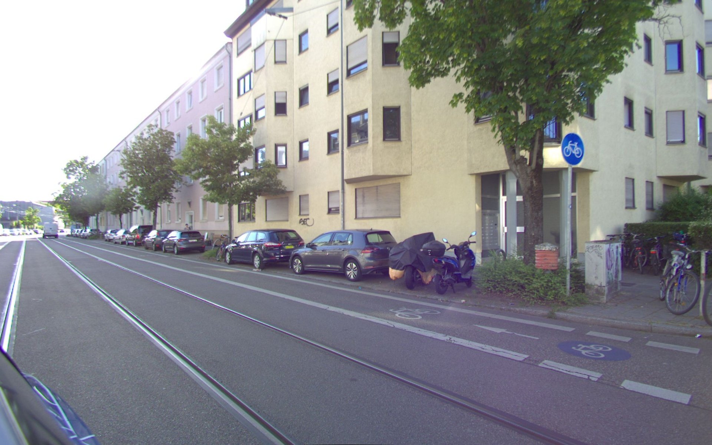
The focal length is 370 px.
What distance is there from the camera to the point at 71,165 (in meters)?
63.7

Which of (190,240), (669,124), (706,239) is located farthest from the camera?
(190,240)

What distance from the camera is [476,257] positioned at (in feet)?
29.1

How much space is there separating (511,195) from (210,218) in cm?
2257

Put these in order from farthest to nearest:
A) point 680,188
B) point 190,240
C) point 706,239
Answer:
point 190,240 → point 680,188 → point 706,239

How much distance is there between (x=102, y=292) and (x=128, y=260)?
10989 mm

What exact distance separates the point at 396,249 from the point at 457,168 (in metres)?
4.52

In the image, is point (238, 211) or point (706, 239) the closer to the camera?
point (706, 239)

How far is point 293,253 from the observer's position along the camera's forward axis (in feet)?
41.2

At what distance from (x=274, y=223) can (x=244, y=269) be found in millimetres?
6298

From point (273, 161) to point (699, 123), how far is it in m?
18.2

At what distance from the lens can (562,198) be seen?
10.6m

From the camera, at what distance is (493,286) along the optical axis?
7.47 meters

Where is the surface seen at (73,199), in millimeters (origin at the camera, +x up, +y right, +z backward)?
(3541, -46934, -62778)

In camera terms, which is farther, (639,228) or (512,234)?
(639,228)

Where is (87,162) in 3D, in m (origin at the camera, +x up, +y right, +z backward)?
(10.17, -46.58, -65.58)

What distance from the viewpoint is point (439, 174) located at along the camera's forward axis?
41.2 ft

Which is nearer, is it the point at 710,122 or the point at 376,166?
the point at 376,166

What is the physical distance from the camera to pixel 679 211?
42.2ft

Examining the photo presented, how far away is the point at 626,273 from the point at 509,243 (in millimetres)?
5563

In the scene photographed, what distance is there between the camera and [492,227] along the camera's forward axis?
12.4m

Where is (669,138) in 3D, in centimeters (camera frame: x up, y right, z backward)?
(312, 1230, -1427)

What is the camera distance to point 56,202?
186 ft
